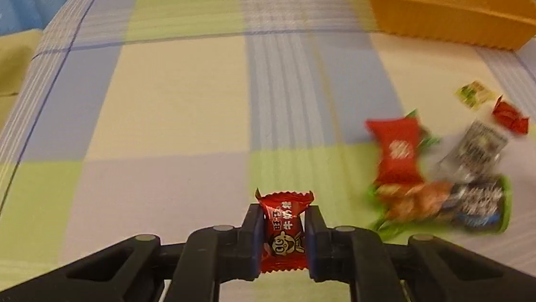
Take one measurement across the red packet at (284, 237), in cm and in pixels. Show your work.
Actual size ≈ 3.4 cm
Edges: (284, 192), (284, 270)
Size in the image = 270 − 192 = 78 px
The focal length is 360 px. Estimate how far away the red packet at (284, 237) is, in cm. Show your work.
Depth = focal length × actual size / size in the image = 360 × 3.4 / 78 = 15.7 cm
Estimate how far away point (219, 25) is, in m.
0.422
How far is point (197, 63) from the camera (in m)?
0.372
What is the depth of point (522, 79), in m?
0.388
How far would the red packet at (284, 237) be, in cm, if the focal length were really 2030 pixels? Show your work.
Depth = focal length × actual size / size in the image = 2030 × 3.4 / 78 = 88.5 cm
